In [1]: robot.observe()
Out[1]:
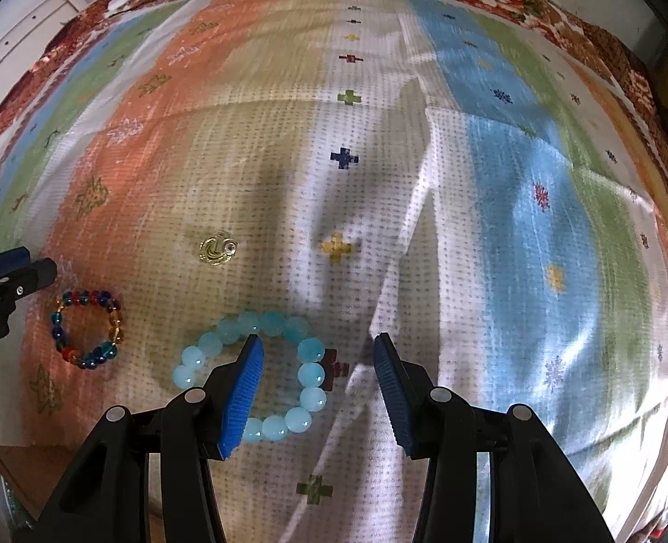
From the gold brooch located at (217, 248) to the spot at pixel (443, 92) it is 19.9 centimetres.
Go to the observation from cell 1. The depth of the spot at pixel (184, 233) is 13.7 centimetres.
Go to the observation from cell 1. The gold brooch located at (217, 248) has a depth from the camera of 13.5 centimetres.
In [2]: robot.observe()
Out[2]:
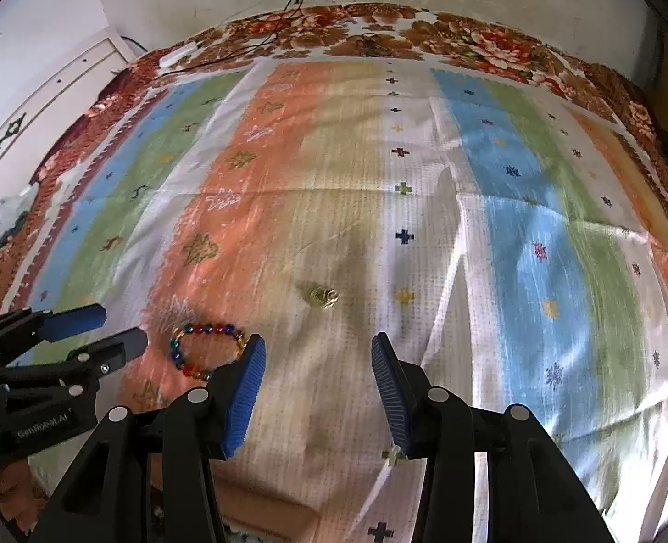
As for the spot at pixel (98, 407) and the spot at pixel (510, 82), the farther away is the spot at pixel (510, 82).
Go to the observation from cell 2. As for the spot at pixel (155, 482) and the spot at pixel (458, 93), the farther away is the spot at pixel (458, 93).
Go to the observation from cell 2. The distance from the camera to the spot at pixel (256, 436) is 16.3 centimetres.
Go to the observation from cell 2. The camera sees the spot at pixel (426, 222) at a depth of 23.9 centimetres.
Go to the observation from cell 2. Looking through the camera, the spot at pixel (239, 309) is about 21.5 centimetres away.
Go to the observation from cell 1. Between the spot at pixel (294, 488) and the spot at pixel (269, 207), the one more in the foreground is the spot at pixel (294, 488).
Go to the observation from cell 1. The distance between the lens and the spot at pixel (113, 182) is 15.0 centimetres.
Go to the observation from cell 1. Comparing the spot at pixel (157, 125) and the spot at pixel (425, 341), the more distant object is the spot at pixel (157, 125).
